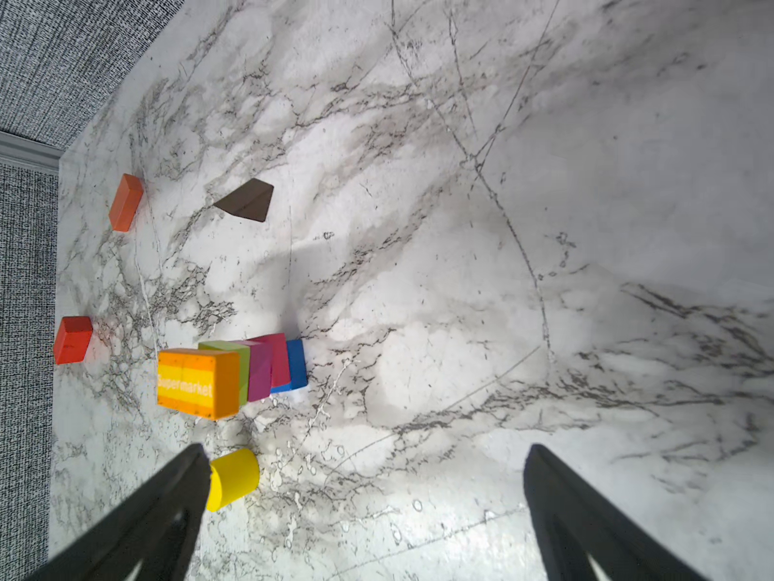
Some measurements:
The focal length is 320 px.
<question>If the gripper had to move its fingertip point to the yellow cylinder, what x, y, z displacement in meters along the camera axes (x right, y down, z forward) would that be?</question>
<answer>(-0.094, 0.076, 0.136)</answer>
